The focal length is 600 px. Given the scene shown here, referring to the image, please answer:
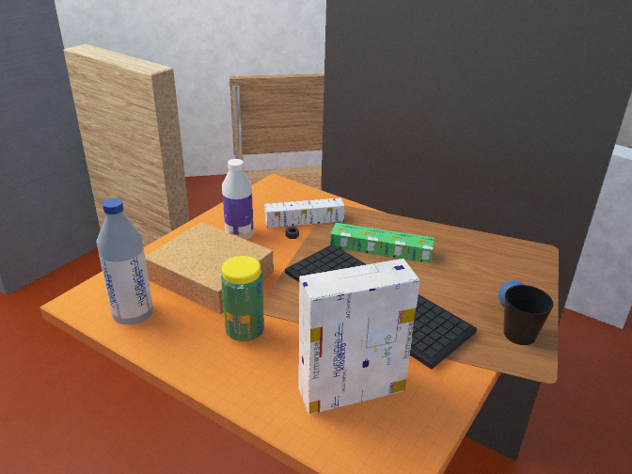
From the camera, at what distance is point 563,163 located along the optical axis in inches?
52.75

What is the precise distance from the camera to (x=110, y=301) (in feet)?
3.390

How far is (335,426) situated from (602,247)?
1.773 metres

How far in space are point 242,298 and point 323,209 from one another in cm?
41.6

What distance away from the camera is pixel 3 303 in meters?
2.443

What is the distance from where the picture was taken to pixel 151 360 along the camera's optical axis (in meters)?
0.977

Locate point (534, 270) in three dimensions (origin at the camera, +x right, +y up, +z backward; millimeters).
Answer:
(446, -68, -1203)

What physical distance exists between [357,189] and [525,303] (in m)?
0.769

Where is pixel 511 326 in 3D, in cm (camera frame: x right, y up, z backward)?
(33.2, -15.3, -100.4)

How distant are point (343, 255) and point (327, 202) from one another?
0.175 metres

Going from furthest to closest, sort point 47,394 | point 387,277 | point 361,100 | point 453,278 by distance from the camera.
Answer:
point 47,394
point 361,100
point 453,278
point 387,277

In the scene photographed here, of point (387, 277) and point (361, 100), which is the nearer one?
point (387, 277)

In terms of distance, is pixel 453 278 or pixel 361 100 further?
pixel 361 100

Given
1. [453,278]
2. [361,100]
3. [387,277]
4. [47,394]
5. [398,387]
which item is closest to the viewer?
[387,277]

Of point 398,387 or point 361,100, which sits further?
point 361,100

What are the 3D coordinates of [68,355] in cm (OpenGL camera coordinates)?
(-88.6, -42.6, -220.0)

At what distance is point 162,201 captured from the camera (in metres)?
2.038

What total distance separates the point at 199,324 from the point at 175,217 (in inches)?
42.78

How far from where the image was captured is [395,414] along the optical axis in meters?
0.888

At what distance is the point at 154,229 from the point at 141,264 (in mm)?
1166

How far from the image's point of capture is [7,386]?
207.7 centimetres

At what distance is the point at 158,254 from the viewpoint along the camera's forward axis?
3.733ft

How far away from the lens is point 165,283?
3.697 ft
